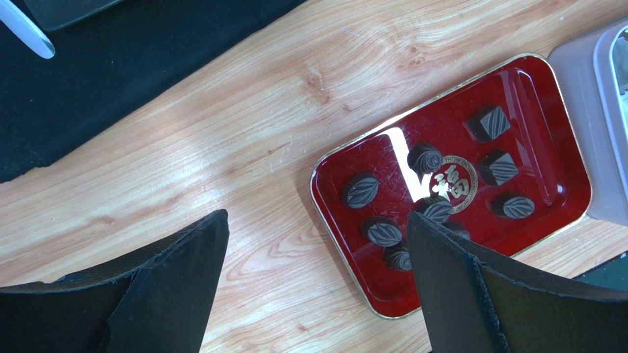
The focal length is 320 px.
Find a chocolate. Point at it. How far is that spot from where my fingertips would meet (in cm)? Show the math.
Where the fingertips would meet: pixel (316, 220), depth ≈ 14.9 cm
Chocolate: pixel (363, 185), depth ≈ 27.2 cm
Ahead = object depth - fingertip depth = 27.2 - 14.9 = 12.3 cm
Right of the fingertips ≈ 3.9 cm
Down from the fingertips ≈ -1.4 cm
Total distance = √(ahead² + right² + down²) = √(12.3² + 3.9² + (-1.4)²) = 13.0 cm
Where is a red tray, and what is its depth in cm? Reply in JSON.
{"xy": [517, 86], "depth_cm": 29.1}
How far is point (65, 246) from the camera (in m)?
0.265
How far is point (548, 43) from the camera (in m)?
0.292
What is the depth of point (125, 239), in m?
0.270
